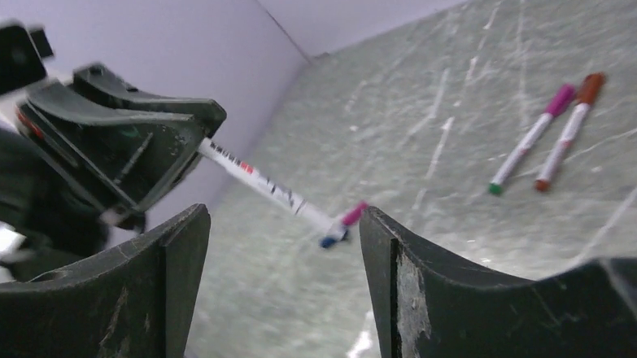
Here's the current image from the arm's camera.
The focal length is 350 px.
**Question:** Give me the side offset to the magenta-capped pen at (564, 98), measured from the fingertips. [centimeters] Tell me briefly.
**Answer:** Around 28.0 cm to the right.

**Question:** If the end effector travels 36 cm straight along where it's pointed, does it stop short of the magenta-capped pen at (564, 98)?
**Answer:** no

**Question:** Right or left: which way to slide the gripper toward the brown-capped pen at (595, 80)? Tell me briefly.
**Answer:** Easy: right.

**Question:** Find the distance between the brown-capped pen at (595, 80) and the camera. [centimeters] Tell me briefly.
**Answer:** Depth: 34.8 cm.

